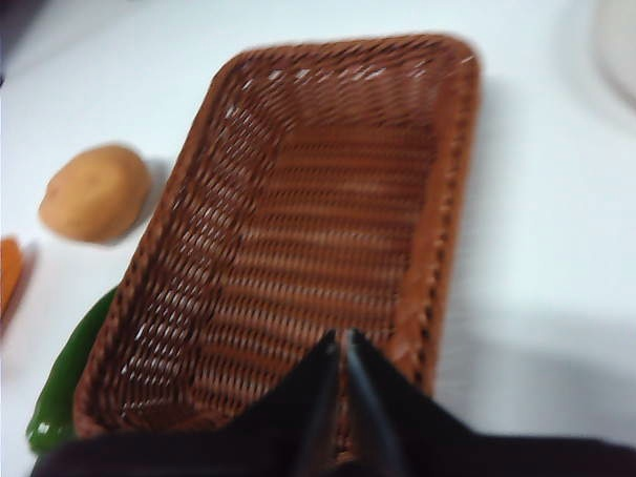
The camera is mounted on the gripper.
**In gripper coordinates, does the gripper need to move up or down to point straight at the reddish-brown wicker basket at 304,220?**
down

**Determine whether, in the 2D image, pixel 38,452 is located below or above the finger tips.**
below

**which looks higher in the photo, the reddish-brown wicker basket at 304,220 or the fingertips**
the reddish-brown wicker basket at 304,220

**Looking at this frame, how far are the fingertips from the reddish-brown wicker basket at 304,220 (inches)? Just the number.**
8.7

